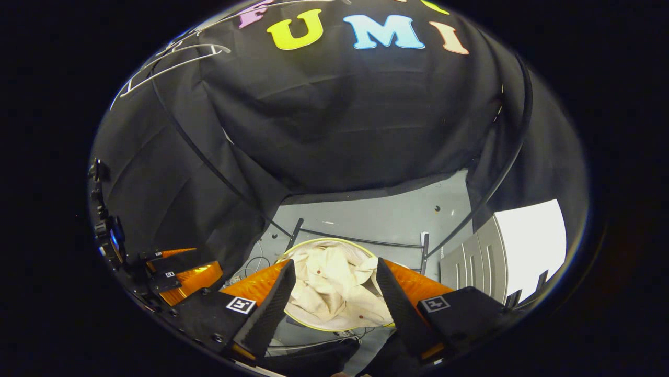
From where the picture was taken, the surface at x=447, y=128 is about 0.738 metres away.
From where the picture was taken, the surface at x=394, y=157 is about 0.944 metres away.
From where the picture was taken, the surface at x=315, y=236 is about 1.047 metres away.
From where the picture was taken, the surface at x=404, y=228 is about 0.936 metres away.
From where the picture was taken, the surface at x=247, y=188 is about 1.018 metres away.
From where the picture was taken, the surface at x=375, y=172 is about 1.044 metres away.
